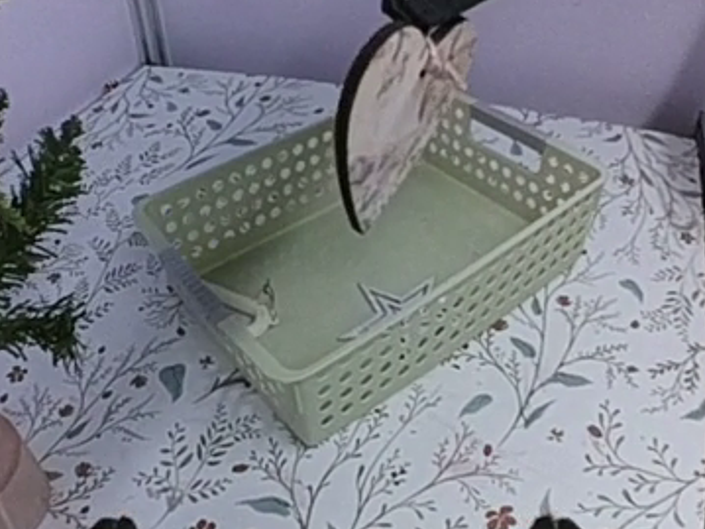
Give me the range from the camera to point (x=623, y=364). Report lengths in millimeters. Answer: Maybe 435 millimeters.
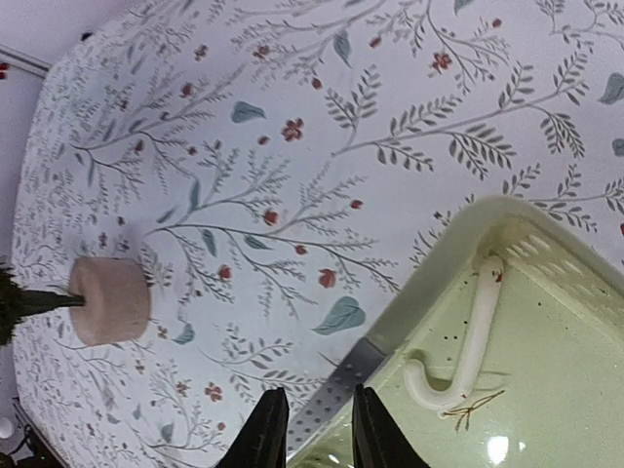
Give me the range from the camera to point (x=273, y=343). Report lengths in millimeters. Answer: Maybe 208 millimeters.
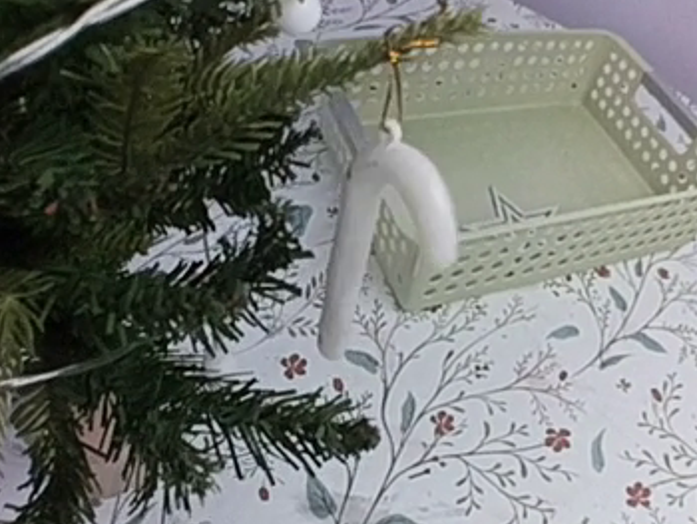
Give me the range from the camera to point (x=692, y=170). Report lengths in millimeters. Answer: Maybe 512 millimeters.
